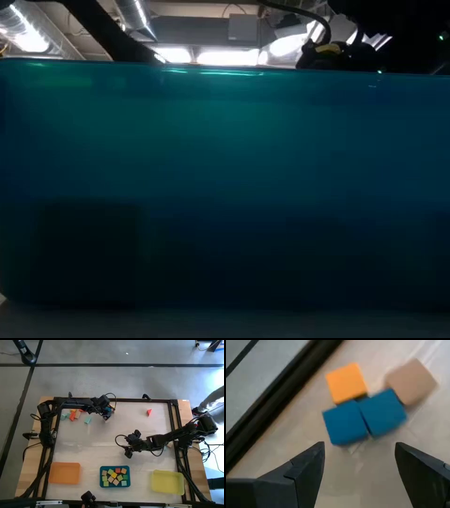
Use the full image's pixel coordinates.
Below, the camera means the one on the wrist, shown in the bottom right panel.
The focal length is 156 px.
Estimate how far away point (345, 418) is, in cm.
12.5
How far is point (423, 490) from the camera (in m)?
0.072
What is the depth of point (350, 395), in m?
0.127
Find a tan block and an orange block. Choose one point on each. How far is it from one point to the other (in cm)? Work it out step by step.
Tan block: pixel (411, 380), depth ≈ 12.4 cm
Orange block: pixel (346, 382), depth ≈ 13.0 cm
Difference in the image plane ≈ 5.2 cm
Depth difference = 13.0 - 12.4 = 0.6 cm
Straight-line distance = √(difference in the image plane² + depth difference²) = √(5.2² + 0.6²) = 5.2 cm
